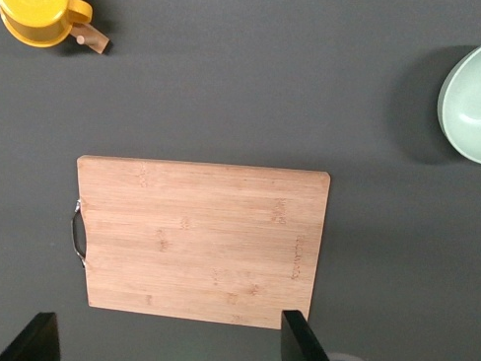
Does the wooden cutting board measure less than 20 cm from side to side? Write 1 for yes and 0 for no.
0
